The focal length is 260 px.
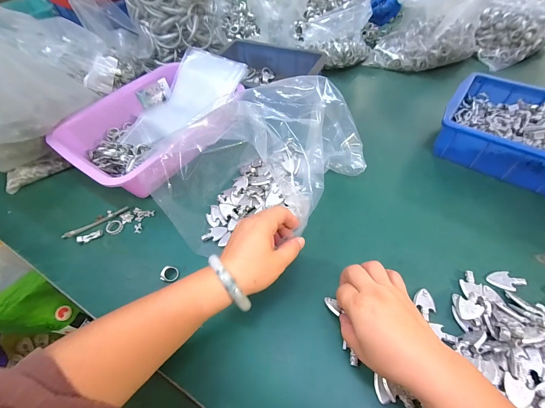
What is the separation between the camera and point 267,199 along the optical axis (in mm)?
408

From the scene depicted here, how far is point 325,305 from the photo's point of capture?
0.322 metres

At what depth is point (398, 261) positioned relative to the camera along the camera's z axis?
356 mm

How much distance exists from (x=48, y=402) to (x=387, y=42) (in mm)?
849

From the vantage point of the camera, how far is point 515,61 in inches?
23.27

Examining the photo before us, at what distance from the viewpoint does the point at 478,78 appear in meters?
0.473

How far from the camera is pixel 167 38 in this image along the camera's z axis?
59.5cm

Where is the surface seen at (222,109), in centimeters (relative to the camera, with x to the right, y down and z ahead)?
(-7.0, -13.3, 36.1)

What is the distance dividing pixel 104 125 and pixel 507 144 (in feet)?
2.252

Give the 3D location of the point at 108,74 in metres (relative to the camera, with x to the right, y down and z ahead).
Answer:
(-0.334, -0.265, 0.526)

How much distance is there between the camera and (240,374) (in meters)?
0.286

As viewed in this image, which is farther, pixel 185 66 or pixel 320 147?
pixel 185 66

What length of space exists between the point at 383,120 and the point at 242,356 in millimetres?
511

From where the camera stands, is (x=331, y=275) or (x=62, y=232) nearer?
(x=331, y=275)

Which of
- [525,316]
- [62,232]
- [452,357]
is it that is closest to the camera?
[452,357]

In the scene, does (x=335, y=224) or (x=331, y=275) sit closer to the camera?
(x=331, y=275)

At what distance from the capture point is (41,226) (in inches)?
16.51

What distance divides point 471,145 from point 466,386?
0.357 metres

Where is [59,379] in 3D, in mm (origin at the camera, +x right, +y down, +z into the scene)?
(-165, 136, 200)

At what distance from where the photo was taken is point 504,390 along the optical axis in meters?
0.251

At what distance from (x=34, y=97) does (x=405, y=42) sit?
752mm

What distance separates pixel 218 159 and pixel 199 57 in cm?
28.3

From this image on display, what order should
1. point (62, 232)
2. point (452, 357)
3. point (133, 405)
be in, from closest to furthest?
point (452, 357) < point (62, 232) < point (133, 405)
